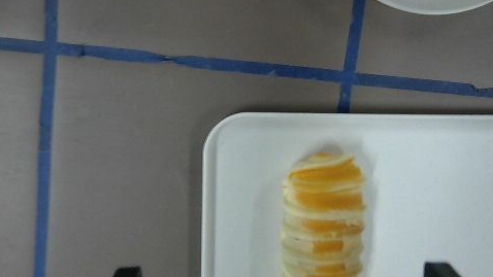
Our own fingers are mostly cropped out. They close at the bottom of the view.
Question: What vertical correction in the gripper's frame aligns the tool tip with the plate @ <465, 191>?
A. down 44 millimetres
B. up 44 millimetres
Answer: A

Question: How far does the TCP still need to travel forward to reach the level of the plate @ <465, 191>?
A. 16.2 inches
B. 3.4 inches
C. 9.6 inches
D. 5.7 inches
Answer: C

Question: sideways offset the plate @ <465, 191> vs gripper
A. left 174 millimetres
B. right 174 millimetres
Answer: B

